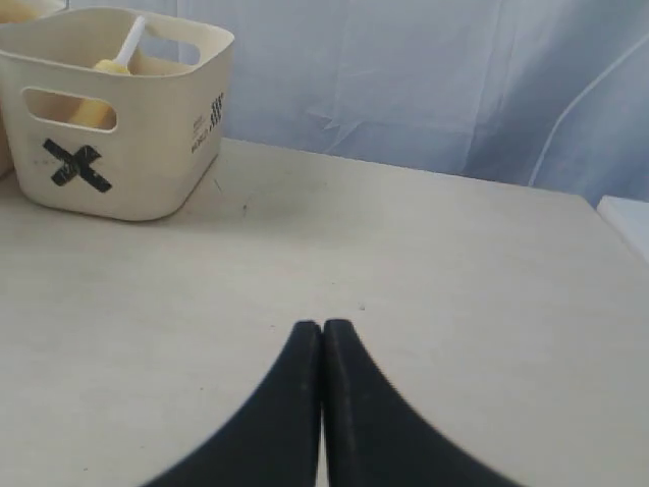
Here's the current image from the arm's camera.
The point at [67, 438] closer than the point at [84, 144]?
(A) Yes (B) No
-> (A) Yes
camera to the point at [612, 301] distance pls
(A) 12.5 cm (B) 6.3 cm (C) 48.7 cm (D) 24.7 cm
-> (C) 48.7 cm
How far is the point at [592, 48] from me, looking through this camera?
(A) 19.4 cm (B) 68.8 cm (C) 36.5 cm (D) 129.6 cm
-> (B) 68.8 cm
